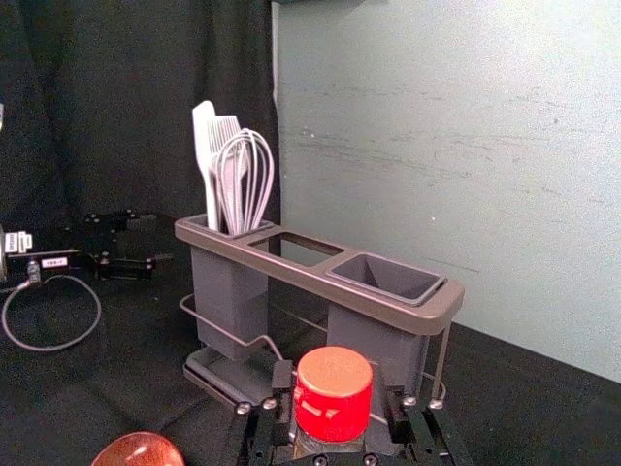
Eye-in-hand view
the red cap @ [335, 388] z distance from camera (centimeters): 14.0
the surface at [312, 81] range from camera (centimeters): 88.1
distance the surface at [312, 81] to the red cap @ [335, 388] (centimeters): 84.8
